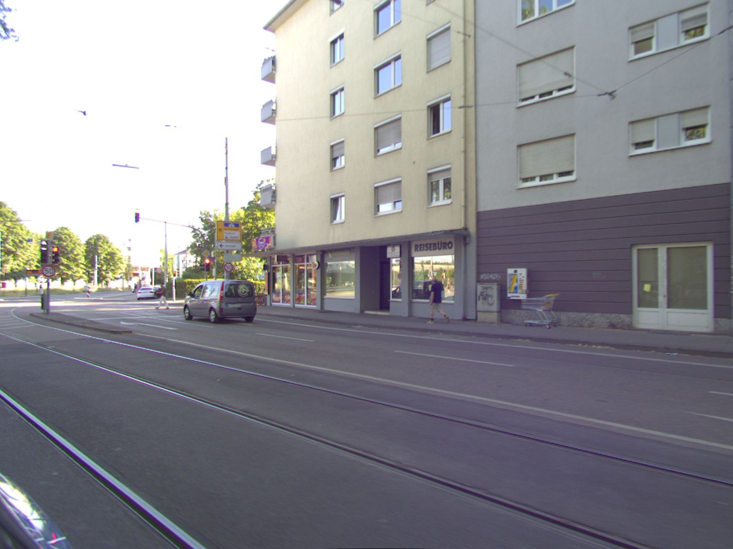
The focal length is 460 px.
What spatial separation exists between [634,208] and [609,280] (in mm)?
2144

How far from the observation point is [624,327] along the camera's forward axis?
43.2 feet

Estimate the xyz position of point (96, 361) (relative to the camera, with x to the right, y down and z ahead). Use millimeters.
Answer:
(-5660, 1777, 9819)

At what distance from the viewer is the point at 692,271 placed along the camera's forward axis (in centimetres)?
1216

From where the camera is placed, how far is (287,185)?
27821 millimetres

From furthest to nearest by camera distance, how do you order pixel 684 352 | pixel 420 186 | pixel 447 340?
pixel 420 186 → pixel 447 340 → pixel 684 352

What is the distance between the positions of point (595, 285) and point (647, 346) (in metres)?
2.67

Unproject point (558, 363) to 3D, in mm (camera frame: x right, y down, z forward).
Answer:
(4229, 1898, 9907)

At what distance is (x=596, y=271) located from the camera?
1374 centimetres

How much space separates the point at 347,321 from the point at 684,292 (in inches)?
512

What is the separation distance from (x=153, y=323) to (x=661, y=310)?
2072cm

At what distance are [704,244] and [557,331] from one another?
459 cm

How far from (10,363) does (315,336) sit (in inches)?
340

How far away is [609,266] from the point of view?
13481mm

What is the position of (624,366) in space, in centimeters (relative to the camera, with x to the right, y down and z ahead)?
(541, 187, 940)

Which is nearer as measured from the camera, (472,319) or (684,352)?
(684,352)

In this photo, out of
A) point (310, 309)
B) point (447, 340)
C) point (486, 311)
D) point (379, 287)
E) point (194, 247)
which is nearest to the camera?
point (447, 340)

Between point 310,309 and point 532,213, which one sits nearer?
point 532,213

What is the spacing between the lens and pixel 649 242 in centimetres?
1274

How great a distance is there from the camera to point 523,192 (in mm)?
15311

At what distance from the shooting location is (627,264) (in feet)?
43.0

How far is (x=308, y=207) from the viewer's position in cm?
2578
